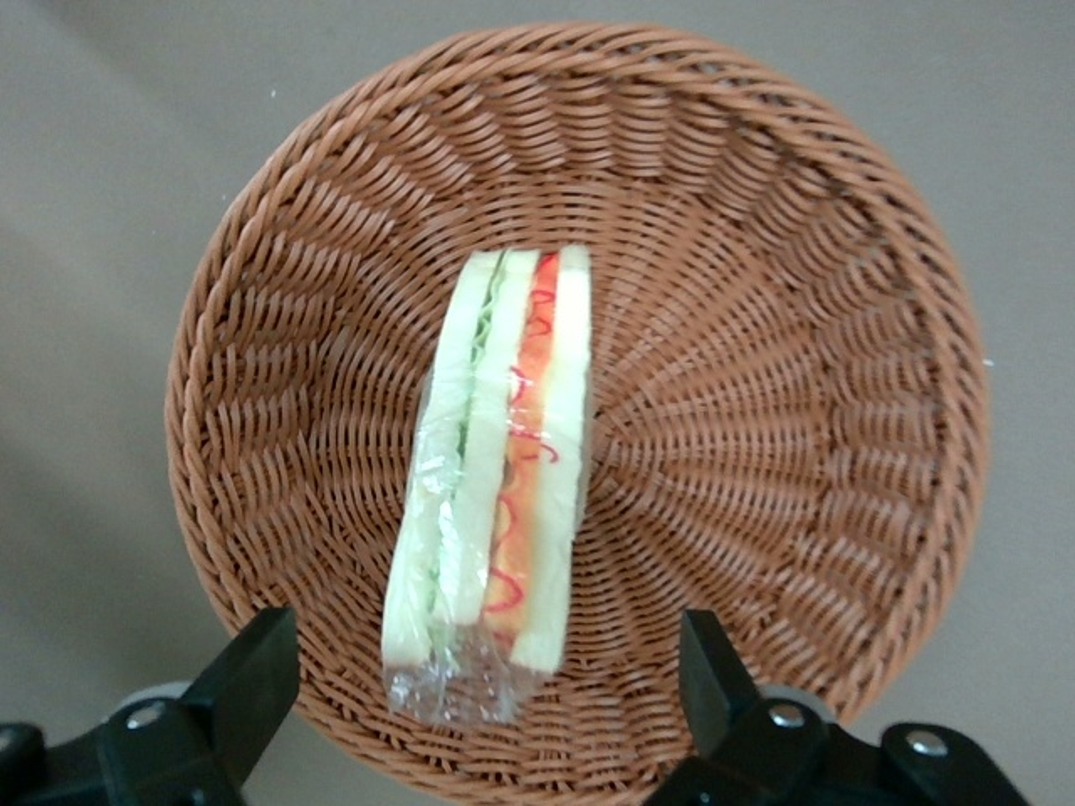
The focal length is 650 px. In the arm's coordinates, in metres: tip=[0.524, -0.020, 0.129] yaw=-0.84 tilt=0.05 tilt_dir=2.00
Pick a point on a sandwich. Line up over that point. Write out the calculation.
Sandwich: at (496, 489)
Where the gripper would land: (495, 611)
Offset right in the picture ≈ -0.001 m
Offset up in the picture ≈ 0.027 m
Picture right, in the arm's axes = (cos(yaw), sin(yaw)) = (cos(-0.84), sin(-0.84)) = (0.667, -0.745)
Picture up, in the arm's axes = (-sin(yaw), cos(yaw)) = (0.745, 0.667)
Move = offset right · picture right + offset up · picture up = -0.001 · (0.667, -0.745) + 0.027 · (0.745, 0.667) = (0.019, 0.019) m
New position = tip + move = (0.524, -0.020) + (0.019, 0.019) = (0.543, -0.001) m
Distance to move = √(0.019² + 0.019²) = 0.027 m
Lined up before moving (within 0.02 m)? 0.027 ≥ 0.02, so no
